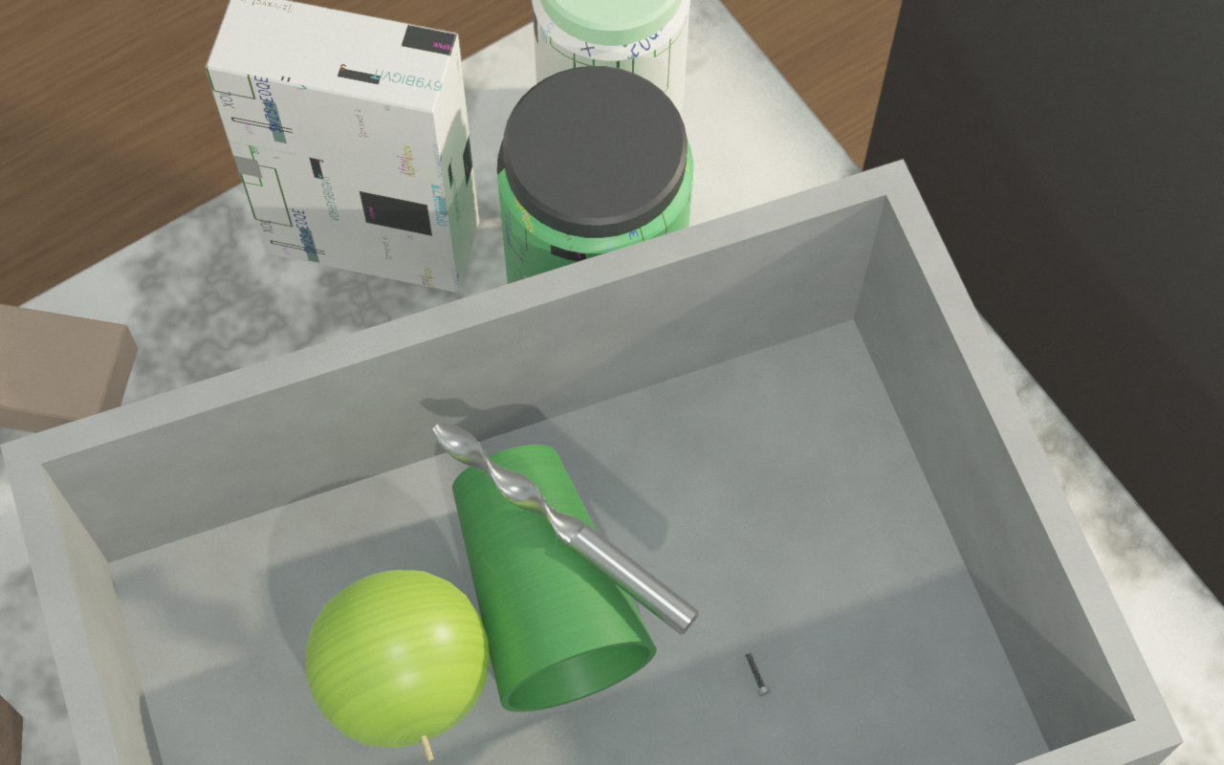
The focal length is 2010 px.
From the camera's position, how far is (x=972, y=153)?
1.293m

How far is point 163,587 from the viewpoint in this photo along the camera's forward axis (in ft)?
2.874

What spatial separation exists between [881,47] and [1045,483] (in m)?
1.312

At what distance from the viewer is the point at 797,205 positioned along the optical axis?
2.698 feet

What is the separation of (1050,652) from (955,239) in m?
0.617

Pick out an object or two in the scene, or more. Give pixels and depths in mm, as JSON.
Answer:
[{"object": "jar", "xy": [590, 169], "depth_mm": 809}, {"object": "bolt", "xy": [757, 676], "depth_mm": 857}]

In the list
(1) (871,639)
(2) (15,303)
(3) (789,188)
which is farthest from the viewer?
(2) (15,303)

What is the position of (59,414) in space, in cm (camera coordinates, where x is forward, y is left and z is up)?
(88.4, 24.3, -1.4)

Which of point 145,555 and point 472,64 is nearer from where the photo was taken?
point 145,555

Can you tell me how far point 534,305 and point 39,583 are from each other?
21.8 centimetres

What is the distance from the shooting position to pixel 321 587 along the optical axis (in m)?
0.877

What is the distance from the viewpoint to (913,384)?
87.2 cm

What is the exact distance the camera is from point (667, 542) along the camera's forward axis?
886 millimetres

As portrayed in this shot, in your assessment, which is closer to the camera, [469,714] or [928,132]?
[469,714]

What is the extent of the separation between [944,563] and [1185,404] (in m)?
0.404

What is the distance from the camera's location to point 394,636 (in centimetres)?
78.6

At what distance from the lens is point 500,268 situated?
37.19 inches

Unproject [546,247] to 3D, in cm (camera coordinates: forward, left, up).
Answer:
(82.2, 2.7, 5.5)
